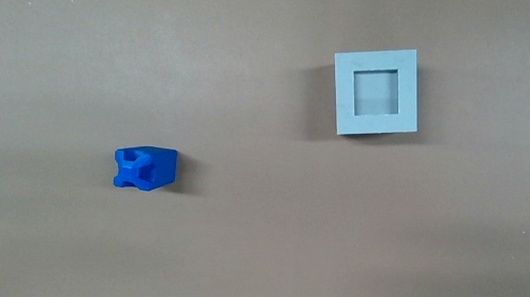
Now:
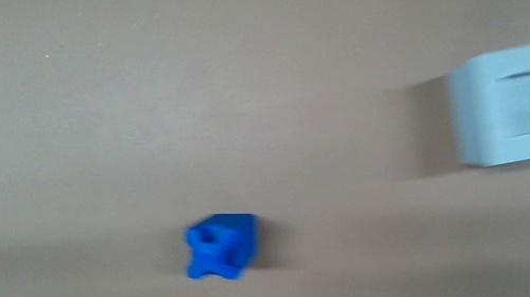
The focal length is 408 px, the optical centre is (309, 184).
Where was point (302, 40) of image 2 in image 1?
[230, 21]
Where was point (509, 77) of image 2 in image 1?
[362, 72]
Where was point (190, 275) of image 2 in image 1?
[114, 183]
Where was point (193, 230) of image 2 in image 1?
[121, 150]
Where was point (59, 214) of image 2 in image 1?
[27, 129]
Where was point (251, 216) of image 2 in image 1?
[174, 151]
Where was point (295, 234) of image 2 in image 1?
[206, 170]
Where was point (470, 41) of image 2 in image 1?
[356, 41]
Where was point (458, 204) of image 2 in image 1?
[332, 165]
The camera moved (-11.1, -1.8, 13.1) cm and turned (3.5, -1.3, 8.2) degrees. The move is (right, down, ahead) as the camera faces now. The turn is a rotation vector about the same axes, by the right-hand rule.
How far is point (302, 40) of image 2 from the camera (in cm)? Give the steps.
Same point in image 1: (230, 21)
Lens distortion: small
With the camera's turn undone = (230, 21) rotated by (-3.5, 1.3, -8.2) degrees = (221, 62)
Disparity in x = 221 - 302 = -81 px
Pixels from centre = 221 - 309 = -88 px
Depth = (focal length × move right - pixels from centre × move ahead) / disparity = (408 × (-11.1) - (-88) × 13.1) / (-81) = (-4528.8 - (-1152.8)) / (-81) = -3376 / (-81) = 41.7 cm
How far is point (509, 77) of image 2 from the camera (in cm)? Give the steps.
Same point in image 1: (362, 72)
Lens distortion: small
With the camera's turn undone = (362, 72) rotated by (-3.5, 1.3, -8.2) degrees = (356, 91)
Disparity in x = 356 - 509 = -153 px
Pixels from centre = 356 - 309 = 47 px
Depth = (focal length × move right - pixels from centre × move ahead) / disparity = (408 × (-11.1) - 47 × 13.1) / (-153) = (-4528.8 - 615.7) / (-153) = -5144.5 / (-153) = 33.6 cm
